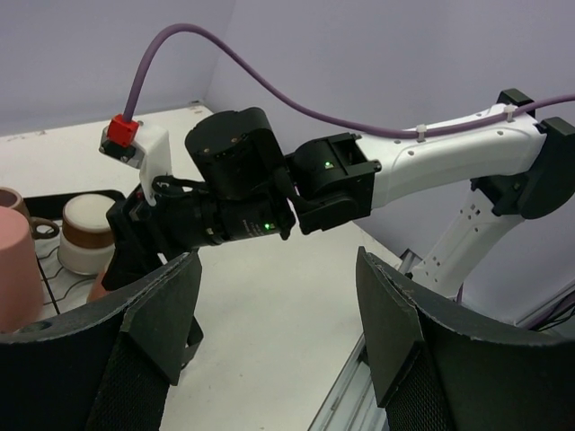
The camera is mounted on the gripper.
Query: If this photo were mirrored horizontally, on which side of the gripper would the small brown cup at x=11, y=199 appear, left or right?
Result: Right
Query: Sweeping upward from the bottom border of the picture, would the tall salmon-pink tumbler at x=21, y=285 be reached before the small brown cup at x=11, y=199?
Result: Yes
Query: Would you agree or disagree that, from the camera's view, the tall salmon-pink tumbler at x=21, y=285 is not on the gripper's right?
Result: Agree
